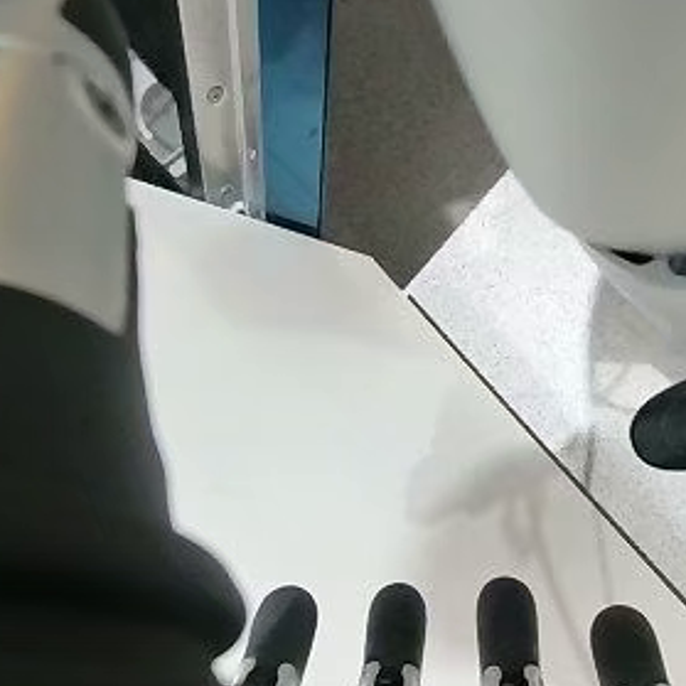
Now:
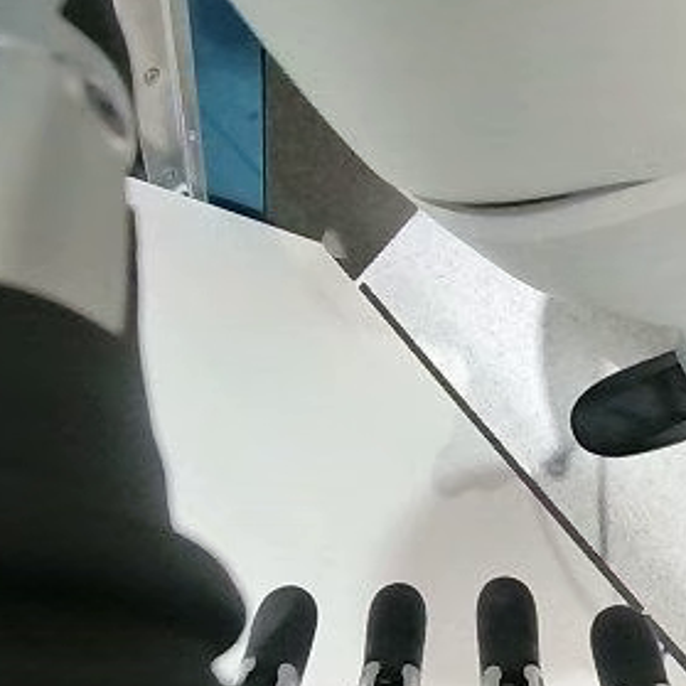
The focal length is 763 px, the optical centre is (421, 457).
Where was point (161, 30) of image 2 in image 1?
[227, 48]
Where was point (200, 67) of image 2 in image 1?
[266, 86]
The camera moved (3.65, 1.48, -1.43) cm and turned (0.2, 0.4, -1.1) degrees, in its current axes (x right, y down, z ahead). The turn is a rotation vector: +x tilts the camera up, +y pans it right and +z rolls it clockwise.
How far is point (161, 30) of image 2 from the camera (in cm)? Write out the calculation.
In image 1: (227, 48)
Lens distortion: too large to triangulate
Estimated depth ≈ 37.8 cm
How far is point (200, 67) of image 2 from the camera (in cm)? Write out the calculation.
In image 1: (266, 86)
Lens distortion: too large to triangulate
Estimated depth ≈ 40.2 cm
